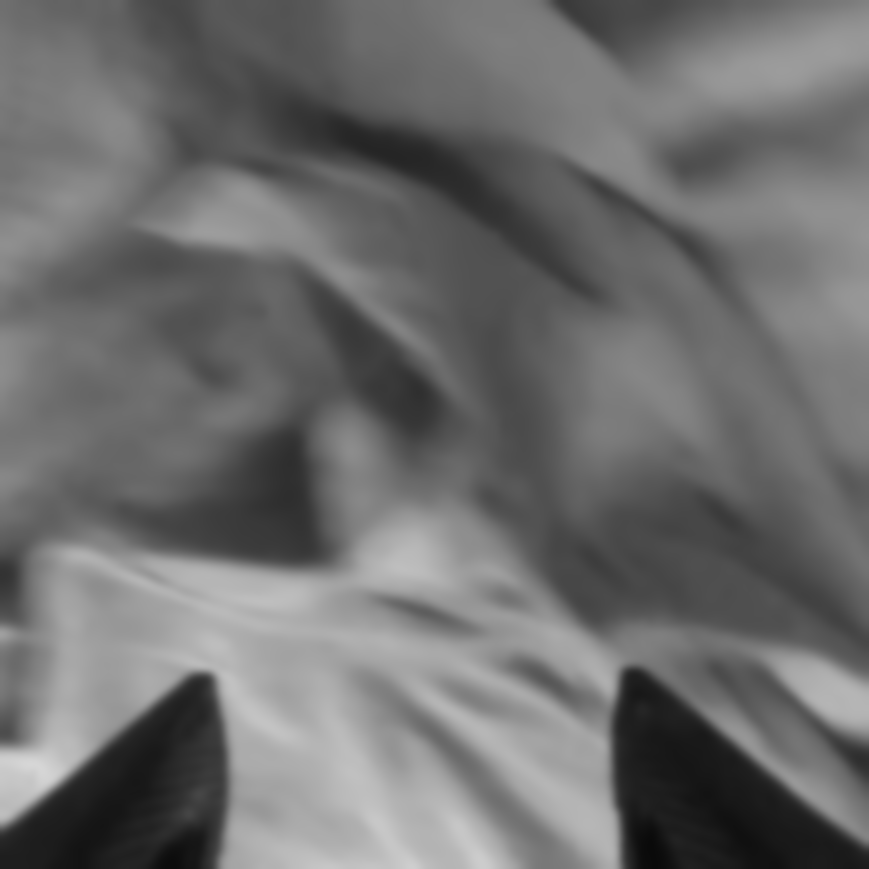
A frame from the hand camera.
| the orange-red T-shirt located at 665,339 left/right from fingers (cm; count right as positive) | 4.5 |
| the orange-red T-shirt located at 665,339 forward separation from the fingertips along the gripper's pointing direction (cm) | 6.7 |
